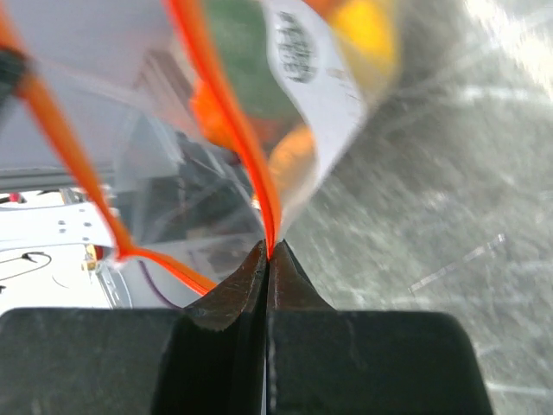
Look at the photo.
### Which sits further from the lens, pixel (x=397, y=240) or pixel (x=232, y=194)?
pixel (x=232, y=194)

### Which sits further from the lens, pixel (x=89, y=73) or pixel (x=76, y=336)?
pixel (x=89, y=73)

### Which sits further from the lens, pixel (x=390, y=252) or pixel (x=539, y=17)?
pixel (x=390, y=252)

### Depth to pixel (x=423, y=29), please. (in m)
0.303m

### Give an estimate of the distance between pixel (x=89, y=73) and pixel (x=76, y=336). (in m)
0.641m

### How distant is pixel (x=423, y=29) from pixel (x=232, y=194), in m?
0.311m

